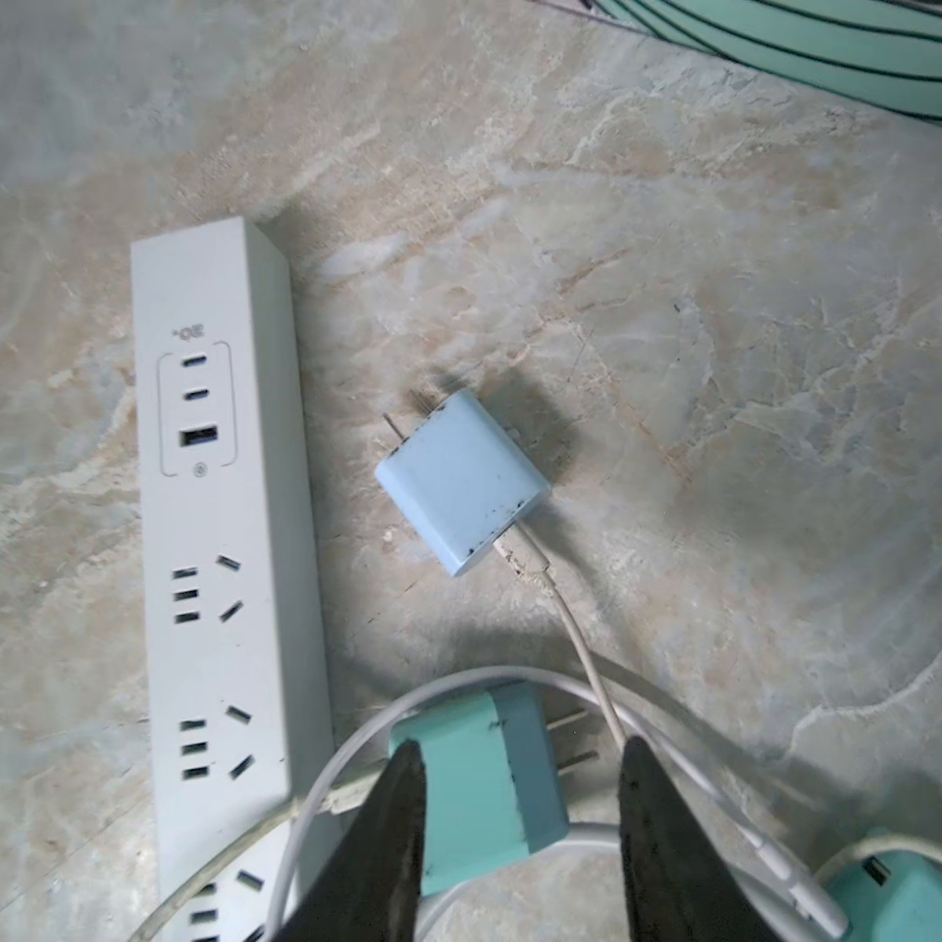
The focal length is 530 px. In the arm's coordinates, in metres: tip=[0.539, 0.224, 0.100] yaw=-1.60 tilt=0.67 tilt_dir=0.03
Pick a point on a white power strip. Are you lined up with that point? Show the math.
White power strip: at (242, 737)
Going straight down, the gripper lands at: (524, 688)
Offset right in the picture ≈ -0.087 m
Offset up in the picture ≈ -0.015 m
Picture right, in the arm's axes = (cos(yaw), sin(yaw)) = (cos(-1.60), sin(-1.60)) = (-0.029, -1.000)
Picture up, in the arm's axes = (-sin(yaw), cos(yaw)) = (1.000, -0.029)
Move = offset right · picture right + offset up · picture up = -0.087 · (-0.029, -1.000) + (-0.015) · (1.000, -0.029) = (-0.012, 0.087) m
Goal = tip + move = (0.539, 0.224) + (-0.012, 0.087) = (0.527, 0.311) m
Distance to move = √((-0.012)² + 0.087²) = 0.088 m
Lined up (within 0.02 m)? 0.088 ≥ 0.02, so no
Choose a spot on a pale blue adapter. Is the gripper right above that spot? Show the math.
Pale blue adapter: at (461, 482)
Going straight down, the gripper lands at: (524, 688)
Offset right in the picture ≈ -0.021 m
Offset up in the picture ≈ 0.059 m
Picture right, in the arm's axes = (cos(yaw), sin(yaw)) = (cos(-1.60), sin(-1.60)) = (-0.029, -1.000)
Picture up, in the arm's axes = (-sin(yaw), cos(yaw)) = (1.000, -0.029)
Move = offset right · picture right + offset up · picture up = -0.021 · (-0.029, -1.000) + 0.059 · (1.000, -0.029) = (0.060, 0.019) m
Goal = tip + move = (0.539, 0.224) + (0.060, 0.019) = (0.599, 0.243) m
Distance to move = √(0.060² + 0.019²) = 0.063 m
Lined up (within 0.02 m)? 0.063 ≥ 0.02, so no
